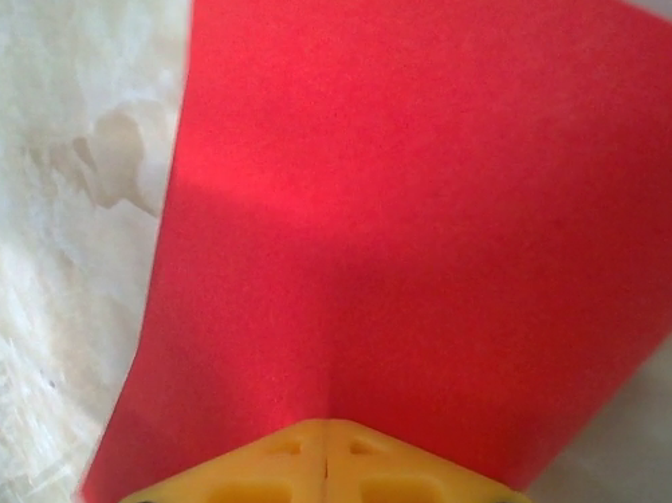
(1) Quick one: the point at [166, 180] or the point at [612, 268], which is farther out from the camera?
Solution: The point at [166, 180]
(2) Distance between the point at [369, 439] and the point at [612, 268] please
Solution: 0.043 m
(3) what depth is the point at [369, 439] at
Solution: 0.082 m
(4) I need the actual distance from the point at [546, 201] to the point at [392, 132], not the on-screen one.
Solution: 0.025 m
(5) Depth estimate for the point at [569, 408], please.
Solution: 0.073 m
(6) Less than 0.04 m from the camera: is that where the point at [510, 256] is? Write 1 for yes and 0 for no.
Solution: 0
